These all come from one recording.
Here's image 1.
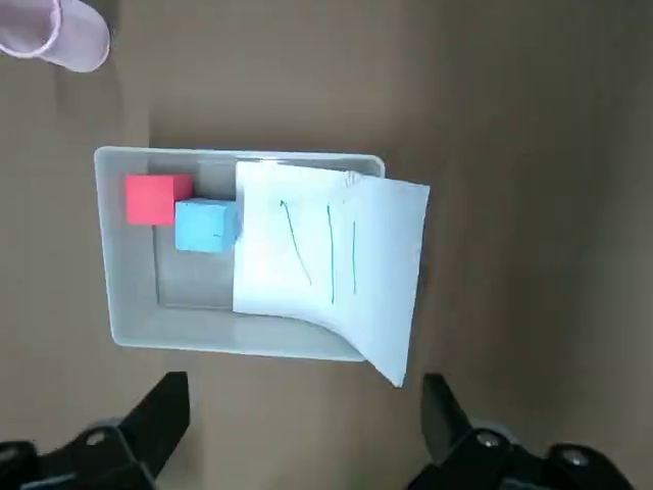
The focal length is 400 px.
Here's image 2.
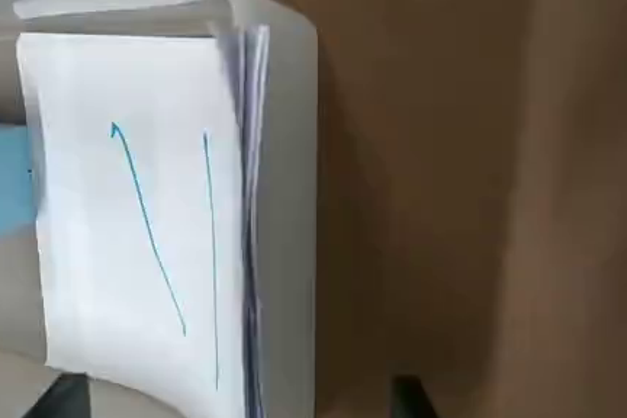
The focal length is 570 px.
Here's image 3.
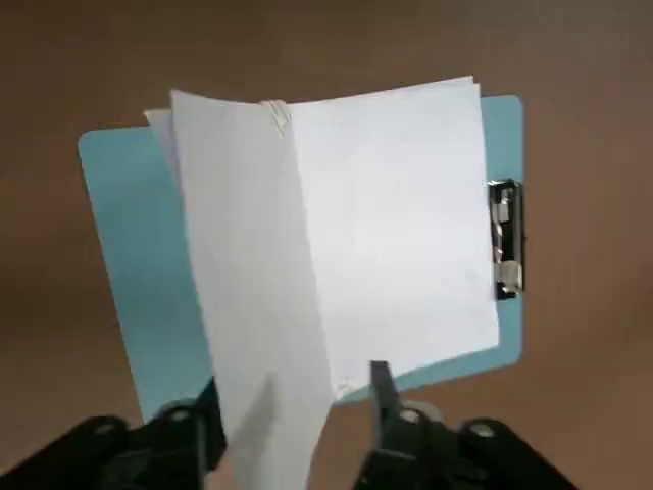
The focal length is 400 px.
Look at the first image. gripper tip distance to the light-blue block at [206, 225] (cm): 37.1
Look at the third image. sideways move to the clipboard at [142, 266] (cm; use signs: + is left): 11.7
